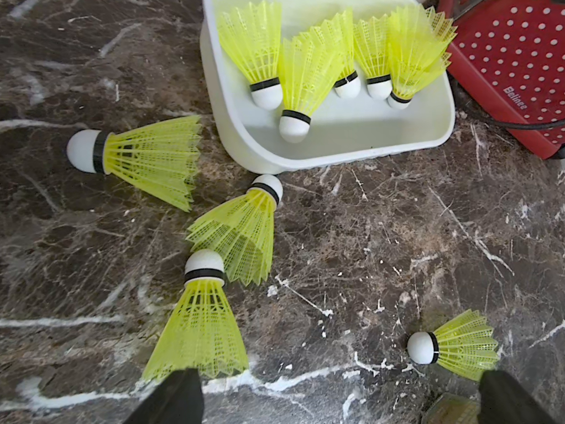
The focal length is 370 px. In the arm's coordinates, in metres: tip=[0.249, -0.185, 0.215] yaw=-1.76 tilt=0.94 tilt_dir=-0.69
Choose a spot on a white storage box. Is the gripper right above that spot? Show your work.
White storage box: pixel (356, 129)
Going straight down, the gripper lands at: (194, 342)
Error right in the image ≈ 0.154 m
Error up in the image ≈ 0.184 m
Image right, in the arm's axes = (cos(yaw), sin(yaw)) = (cos(-1.76), sin(-1.76)) = (-0.188, -0.982)
Image up, in the arm's axes = (-sin(yaw), cos(yaw)) = (0.982, -0.188)
Move = error right × image right + error up × image up = 0.154 × (-0.188, -0.982) + 0.184 × (0.982, -0.188) = (0.152, -0.186) m
Target = tip + move = (0.249, -0.185) + (0.152, -0.186) = (0.401, -0.371) m
Distance to move = √(0.152² + (-0.186)²) = 0.240 m
Lined up (within 0.02 m)? 0.240 ≥ 0.02, so no
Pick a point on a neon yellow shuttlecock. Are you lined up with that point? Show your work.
Neon yellow shuttlecock: pixel (234, 228)
Going straight down, the gripper lands at: (194, 342)
Error right in the image ≈ 0.019 m
Error up in the image ≈ 0.065 m
Image right, in the arm's axes = (cos(yaw), sin(yaw)) = (cos(-1.76), sin(-1.76)) = (-0.188, -0.982)
Image up, in the arm's axes = (-sin(yaw), cos(yaw)) = (0.982, -0.188)
Move = error right × image right + error up × image up = 0.019 × (-0.188, -0.982) + 0.065 × (0.982, -0.188) = (0.060, -0.031) m
Target = tip + move = (0.249, -0.185) + (0.060, -0.031) = (0.309, -0.216) m
Distance to move = √(0.060² + (-0.031)²) = 0.068 m
Lined up (within 0.02 m)? 0.068 ≥ 0.02, so no
